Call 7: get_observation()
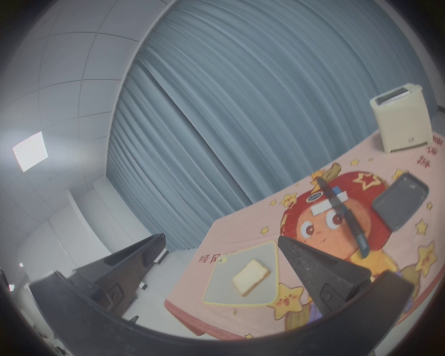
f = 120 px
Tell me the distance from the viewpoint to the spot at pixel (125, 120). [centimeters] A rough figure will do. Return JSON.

{"value_cm": 145}

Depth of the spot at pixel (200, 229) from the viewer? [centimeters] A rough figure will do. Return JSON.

{"value_cm": 182}

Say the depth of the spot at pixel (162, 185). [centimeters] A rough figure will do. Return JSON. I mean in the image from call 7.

{"value_cm": 169}

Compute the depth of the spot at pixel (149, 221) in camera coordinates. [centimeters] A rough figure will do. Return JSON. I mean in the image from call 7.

{"value_cm": 252}

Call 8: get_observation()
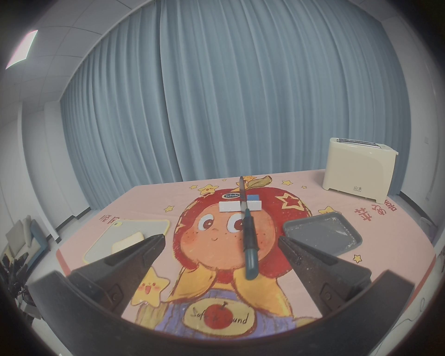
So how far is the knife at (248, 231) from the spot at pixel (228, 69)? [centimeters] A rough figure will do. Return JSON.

{"value_cm": 107}

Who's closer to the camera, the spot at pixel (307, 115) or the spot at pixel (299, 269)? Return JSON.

{"value": "spot at pixel (299, 269)"}

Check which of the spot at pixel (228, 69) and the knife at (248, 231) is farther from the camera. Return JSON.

{"value": "spot at pixel (228, 69)"}

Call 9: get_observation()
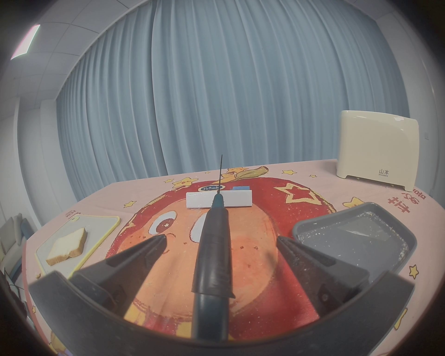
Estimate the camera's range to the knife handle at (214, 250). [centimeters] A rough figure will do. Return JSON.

{"value_cm": 7}

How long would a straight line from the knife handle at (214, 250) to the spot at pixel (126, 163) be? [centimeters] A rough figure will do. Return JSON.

{"value_cm": 150}

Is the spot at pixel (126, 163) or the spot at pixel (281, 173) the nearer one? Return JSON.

{"value": "spot at pixel (281, 173)"}

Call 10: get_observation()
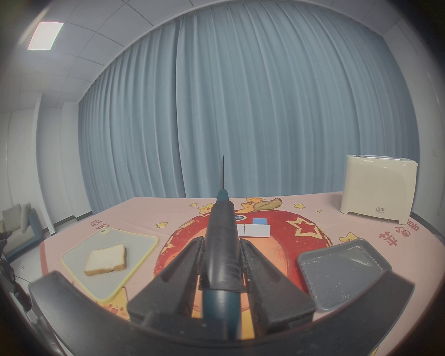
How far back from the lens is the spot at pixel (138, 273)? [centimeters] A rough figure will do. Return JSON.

{"value_cm": 15}

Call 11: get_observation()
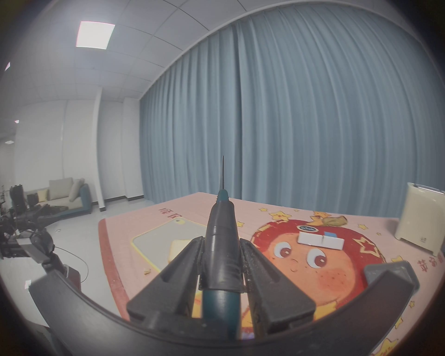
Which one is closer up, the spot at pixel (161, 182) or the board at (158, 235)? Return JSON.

{"value": "board at (158, 235)"}

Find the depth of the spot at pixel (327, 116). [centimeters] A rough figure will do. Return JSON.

{"value_cm": 65}

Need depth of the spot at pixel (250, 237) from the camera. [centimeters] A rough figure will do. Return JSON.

{"value_cm": 30}

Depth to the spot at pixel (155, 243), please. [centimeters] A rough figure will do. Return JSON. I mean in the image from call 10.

{"value_cm": 23}

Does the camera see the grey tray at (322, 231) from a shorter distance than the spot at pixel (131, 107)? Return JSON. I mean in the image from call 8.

{"value": true}

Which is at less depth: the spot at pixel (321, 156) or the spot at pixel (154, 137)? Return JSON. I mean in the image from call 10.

{"value": "spot at pixel (321, 156)"}

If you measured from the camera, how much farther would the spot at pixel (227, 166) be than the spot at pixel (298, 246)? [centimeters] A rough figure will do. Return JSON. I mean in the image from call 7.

{"value_cm": 105}

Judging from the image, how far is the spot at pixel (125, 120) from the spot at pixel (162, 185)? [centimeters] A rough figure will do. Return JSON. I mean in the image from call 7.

{"value_cm": 120}

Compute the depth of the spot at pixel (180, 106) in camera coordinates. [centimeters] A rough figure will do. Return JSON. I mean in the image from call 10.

{"value_cm": 93}

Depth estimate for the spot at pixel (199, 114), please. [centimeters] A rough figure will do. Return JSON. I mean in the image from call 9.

{"value_cm": 86}

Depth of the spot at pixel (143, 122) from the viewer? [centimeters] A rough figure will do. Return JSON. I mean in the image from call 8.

{"value_cm": 100}

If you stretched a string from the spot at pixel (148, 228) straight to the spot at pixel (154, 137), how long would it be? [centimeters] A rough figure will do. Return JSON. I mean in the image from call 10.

{"value_cm": 106}

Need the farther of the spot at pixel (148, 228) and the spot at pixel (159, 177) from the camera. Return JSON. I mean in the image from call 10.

{"value": "spot at pixel (159, 177)"}

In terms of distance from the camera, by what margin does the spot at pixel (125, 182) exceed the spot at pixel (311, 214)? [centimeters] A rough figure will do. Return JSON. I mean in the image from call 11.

{"value_cm": 232}

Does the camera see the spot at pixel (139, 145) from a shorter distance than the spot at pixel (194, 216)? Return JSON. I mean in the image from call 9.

{"value": false}

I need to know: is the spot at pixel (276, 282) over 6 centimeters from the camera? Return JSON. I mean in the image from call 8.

{"value": true}

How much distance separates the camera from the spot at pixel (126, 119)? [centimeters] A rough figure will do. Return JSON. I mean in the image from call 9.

{"value_cm": 90}

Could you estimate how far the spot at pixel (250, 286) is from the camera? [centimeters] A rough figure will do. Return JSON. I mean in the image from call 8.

{"value_cm": 14}

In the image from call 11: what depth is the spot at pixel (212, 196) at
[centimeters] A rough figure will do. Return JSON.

{"value_cm": 70}

